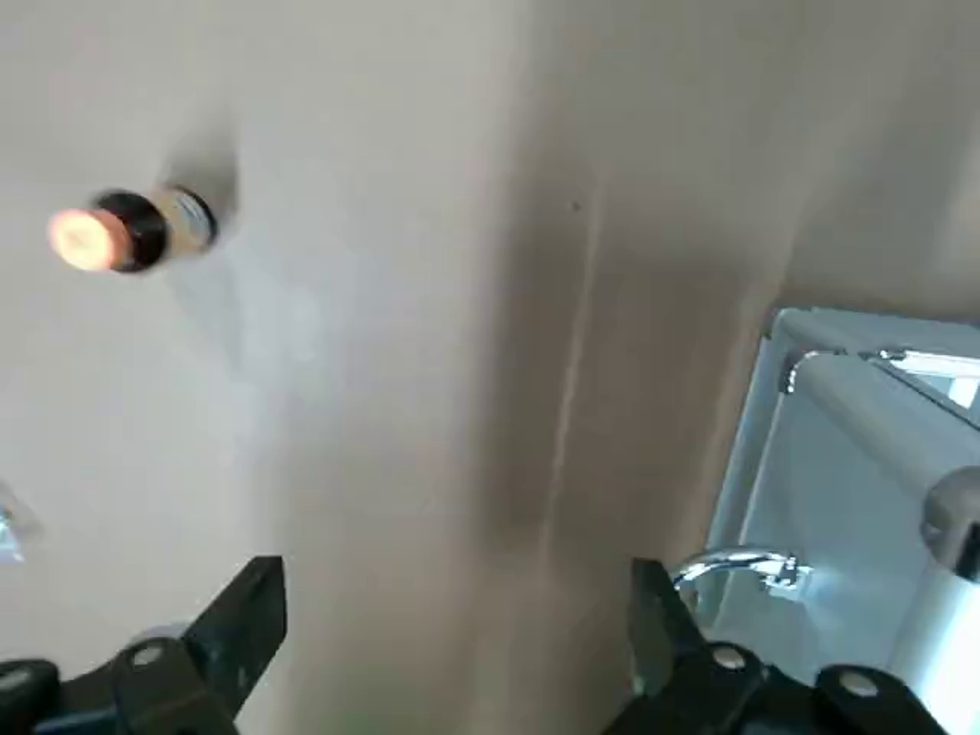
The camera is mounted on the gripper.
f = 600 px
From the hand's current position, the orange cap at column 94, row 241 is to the left.
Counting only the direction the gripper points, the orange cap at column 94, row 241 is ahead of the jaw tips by 14.3 cm.
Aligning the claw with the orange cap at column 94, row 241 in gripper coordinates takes 18.9 cm left and 9.9 cm up.
